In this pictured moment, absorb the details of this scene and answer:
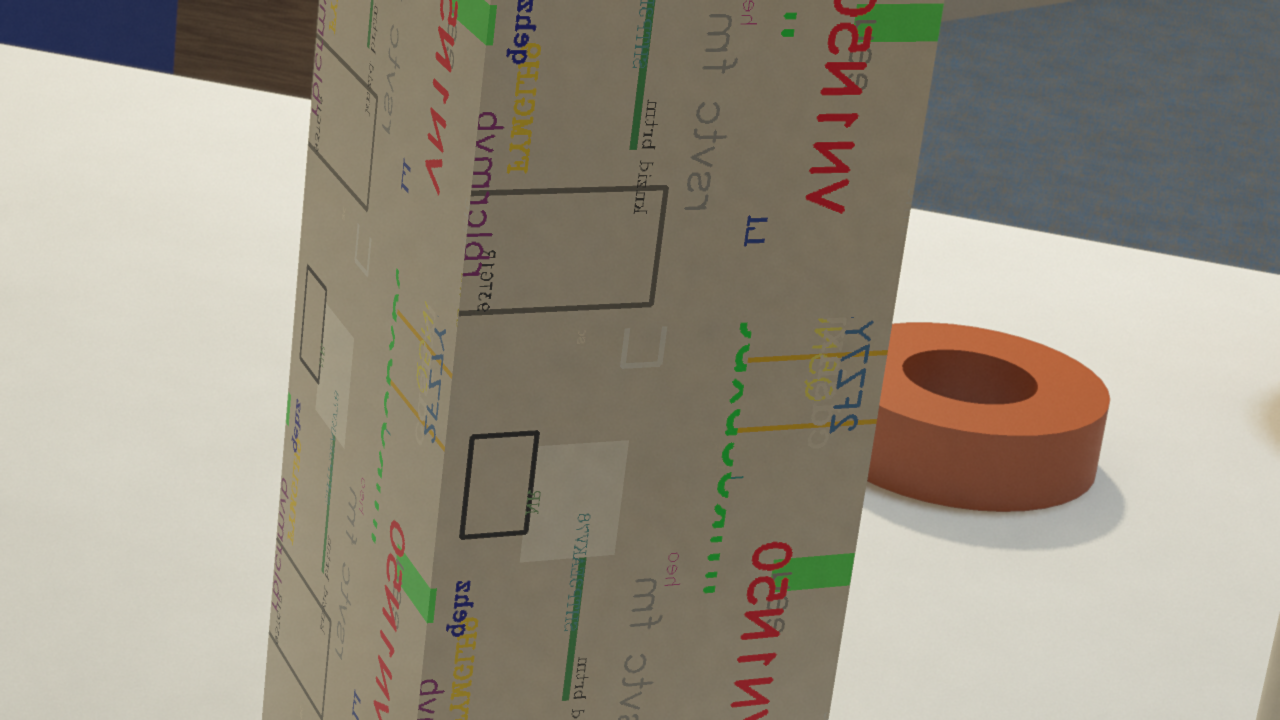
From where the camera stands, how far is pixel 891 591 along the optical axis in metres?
0.646

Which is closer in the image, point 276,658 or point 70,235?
point 276,658

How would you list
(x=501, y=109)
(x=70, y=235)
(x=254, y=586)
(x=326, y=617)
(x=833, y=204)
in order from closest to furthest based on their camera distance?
1. (x=501, y=109)
2. (x=833, y=204)
3. (x=326, y=617)
4. (x=254, y=586)
5. (x=70, y=235)

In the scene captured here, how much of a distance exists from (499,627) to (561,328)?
4.9cm

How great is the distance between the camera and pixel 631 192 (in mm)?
442

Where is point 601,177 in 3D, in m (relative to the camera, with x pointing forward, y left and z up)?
(0.439, 0.006, 0.026)

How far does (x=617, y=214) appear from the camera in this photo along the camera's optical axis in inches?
17.42

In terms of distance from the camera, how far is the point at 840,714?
59.3cm

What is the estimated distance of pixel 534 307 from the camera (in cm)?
44.3

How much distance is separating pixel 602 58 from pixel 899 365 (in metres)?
0.293

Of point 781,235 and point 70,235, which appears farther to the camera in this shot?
point 70,235

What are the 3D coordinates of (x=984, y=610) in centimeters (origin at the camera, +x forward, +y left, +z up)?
(64.3, -7.3, -5.3)

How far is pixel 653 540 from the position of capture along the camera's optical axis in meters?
0.468

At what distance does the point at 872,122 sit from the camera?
45.3 centimetres

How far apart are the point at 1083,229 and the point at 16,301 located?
3064mm

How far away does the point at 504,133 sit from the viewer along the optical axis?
16.92 inches

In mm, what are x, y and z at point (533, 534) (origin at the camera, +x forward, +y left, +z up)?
(459, 16, -26)

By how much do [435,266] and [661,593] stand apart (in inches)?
2.57

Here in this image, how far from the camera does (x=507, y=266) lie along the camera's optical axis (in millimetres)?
439

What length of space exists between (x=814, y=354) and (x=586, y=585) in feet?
0.163

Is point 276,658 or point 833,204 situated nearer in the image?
point 833,204

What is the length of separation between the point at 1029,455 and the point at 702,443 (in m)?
0.235

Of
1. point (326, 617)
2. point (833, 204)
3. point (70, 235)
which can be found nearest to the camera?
point (833, 204)
